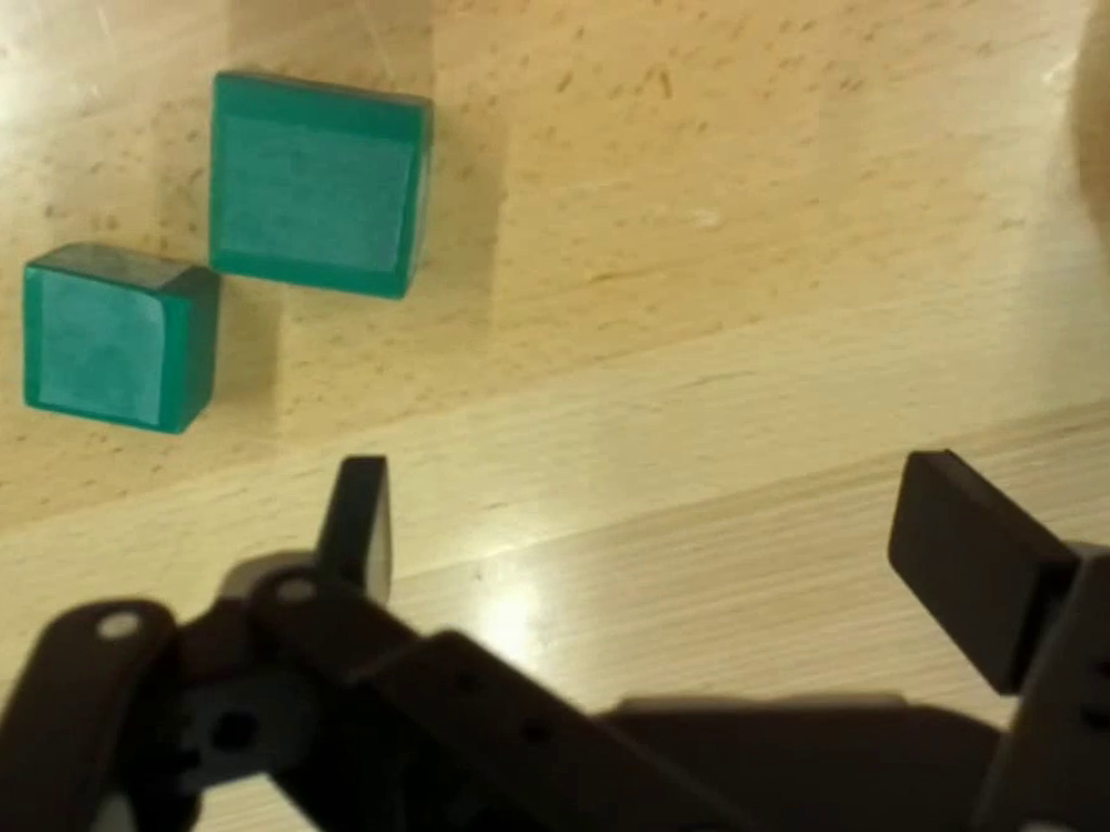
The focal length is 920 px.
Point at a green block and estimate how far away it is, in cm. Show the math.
Location: (322, 148)
Opposite edges: (212, 170), (424, 201)
Apparent size = sqrt((424 - 212)**2 + (201 - 170)**2) = 214 px
True size ~ 4.1 cm
Depth = focal length * true size / apparent size = 920 * 4.1 / 214 = 17.6 cm
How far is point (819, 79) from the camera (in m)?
0.19
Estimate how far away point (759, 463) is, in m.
0.23
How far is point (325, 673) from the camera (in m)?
0.10
